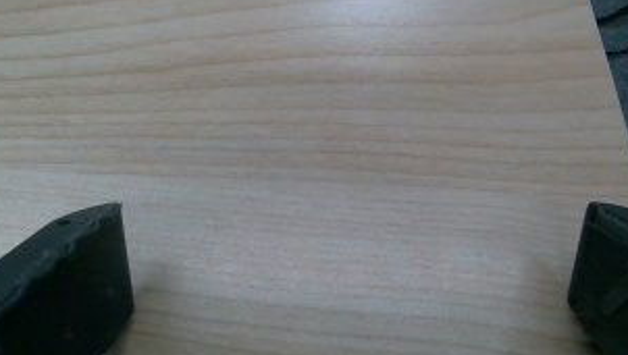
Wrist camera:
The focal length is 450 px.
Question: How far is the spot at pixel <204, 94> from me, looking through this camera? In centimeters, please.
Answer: Approx. 12.4 cm

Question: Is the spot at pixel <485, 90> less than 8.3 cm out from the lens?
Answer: No

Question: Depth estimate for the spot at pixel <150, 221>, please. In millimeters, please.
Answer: Approx. 107 mm

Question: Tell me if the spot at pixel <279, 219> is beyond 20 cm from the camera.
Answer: No

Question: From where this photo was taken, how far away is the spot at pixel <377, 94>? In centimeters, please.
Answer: Approx. 12.3 cm

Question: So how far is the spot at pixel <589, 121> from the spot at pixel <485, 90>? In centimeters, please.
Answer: Approx. 2.7 cm

